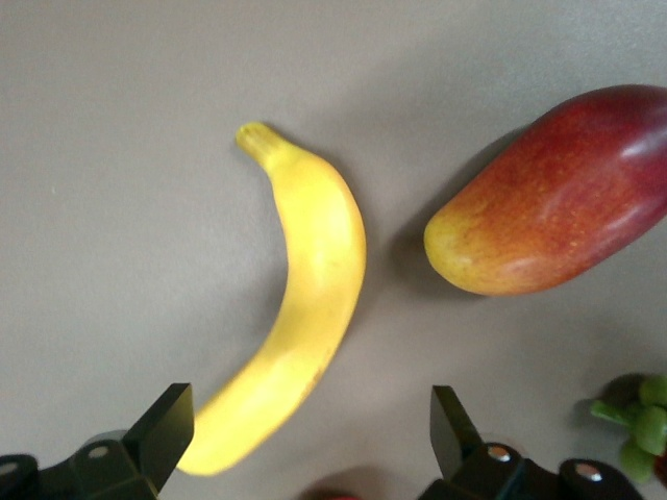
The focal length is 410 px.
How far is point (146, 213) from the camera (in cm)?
22.3
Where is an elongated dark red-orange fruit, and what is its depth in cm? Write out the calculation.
Location: (563, 193)
Edges: (521, 135), (603, 260)
Span in the image = sqrt((603 - 521)^2 + (260 - 135)^2) = 149 px
Real span ≈ 6.1 cm
Depth = focal length * real span / span in the image = 410 * 6.1 / 149 = 16.8 cm
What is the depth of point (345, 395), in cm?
23.3
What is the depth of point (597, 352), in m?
0.218
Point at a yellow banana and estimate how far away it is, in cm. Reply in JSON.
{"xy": [314, 301], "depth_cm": 18.6}
